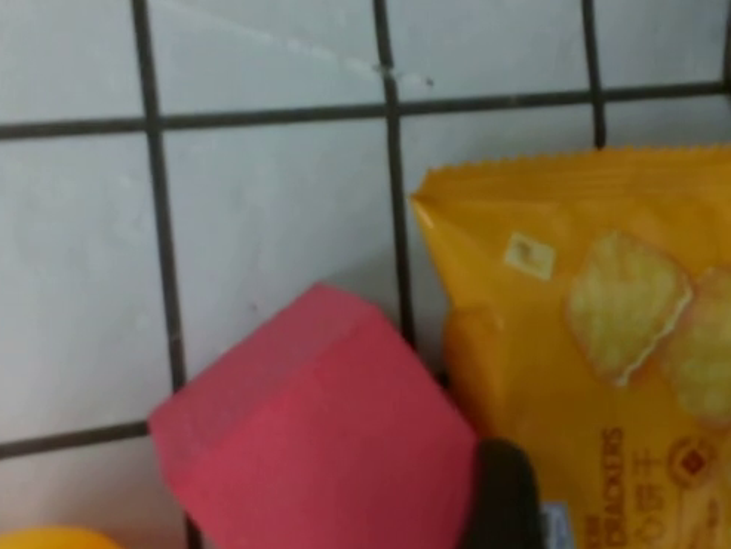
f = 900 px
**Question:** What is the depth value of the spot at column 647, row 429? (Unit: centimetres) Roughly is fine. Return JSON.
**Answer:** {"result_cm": 14}

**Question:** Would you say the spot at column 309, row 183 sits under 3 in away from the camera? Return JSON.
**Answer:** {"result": false}

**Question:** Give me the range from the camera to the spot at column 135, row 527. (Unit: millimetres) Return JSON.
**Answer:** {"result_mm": 145}

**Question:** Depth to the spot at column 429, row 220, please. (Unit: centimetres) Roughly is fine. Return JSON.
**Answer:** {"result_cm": 14}

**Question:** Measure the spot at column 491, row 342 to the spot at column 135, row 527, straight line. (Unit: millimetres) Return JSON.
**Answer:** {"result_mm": 64}

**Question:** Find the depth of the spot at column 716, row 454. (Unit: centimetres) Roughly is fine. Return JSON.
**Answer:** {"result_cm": 14}

